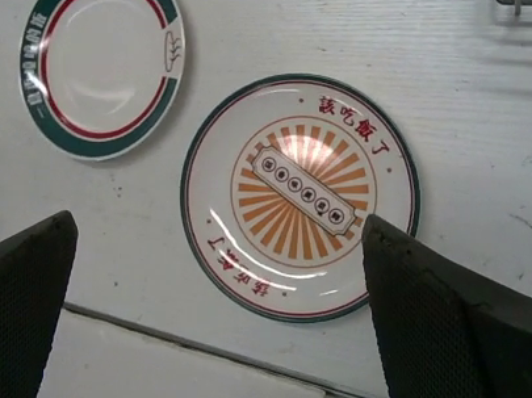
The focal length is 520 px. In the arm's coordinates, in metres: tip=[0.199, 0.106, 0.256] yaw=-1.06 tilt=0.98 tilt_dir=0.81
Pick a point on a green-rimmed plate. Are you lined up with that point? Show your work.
Green-rimmed plate: at (103, 50)
Going straight down, the gripper lands at: (365, 201)
Gap right in the picture ≈ -0.231 m
Gap up in the picture ≈ 0.130 m
Picture right, in the arm's axes = (cos(yaw), sin(yaw)) = (cos(-1.06), sin(-1.06)) = (0.489, -0.872)
Picture up, in the arm's axes = (-sin(yaw), cos(yaw)) = (0.872, 0.489)
Move = gap right * picture right + gap up * picture up = -0.231 * (0.489, -0.872) + 0.130 * (0.872, 0.489) = (0.000, 0.265) m
Target = tip + move = (0.199, 0.106) + (0.000, 0.265) = (0.199, 0.371) m
Length of the move = sqrt(0.000^2 + 0.265^2) = 0.265 m
Lined up (within 0.02 m)? 0.265 >= 0.02, so no
